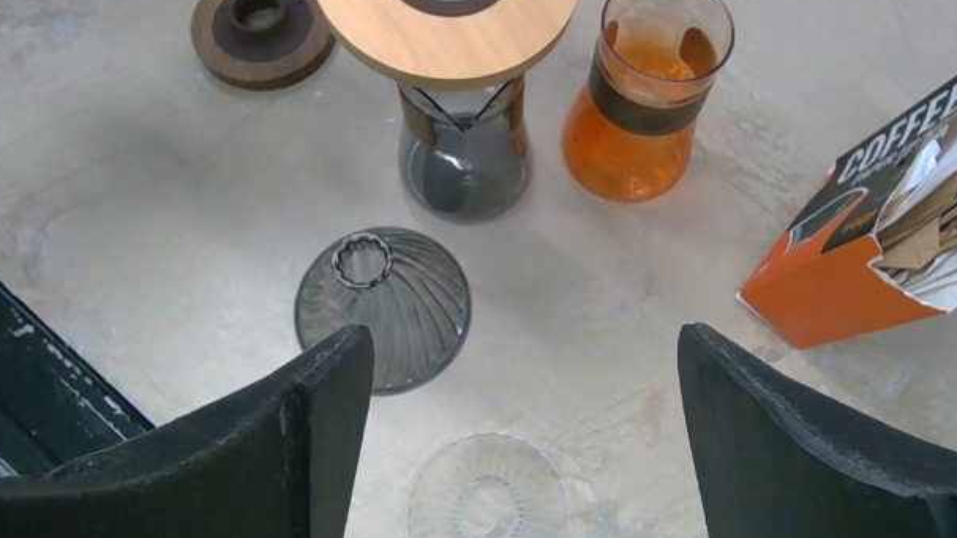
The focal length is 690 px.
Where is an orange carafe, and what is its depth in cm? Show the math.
Location: (665, 38)
Opposite edges: (592, 67), (700, 108)
Size in the image = √((700 − 592)² + (108 − 67)²) = 116 px
Real size ≈ 6.4 cm
Depth = focal length × real size / size in the image = 690 × 6.4 / 116 = 38.1 cm
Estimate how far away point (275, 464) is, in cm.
9.3
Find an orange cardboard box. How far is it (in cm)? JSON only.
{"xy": [818, 291], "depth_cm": 37.4}
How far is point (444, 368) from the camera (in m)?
0.42
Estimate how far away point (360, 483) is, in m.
0.39
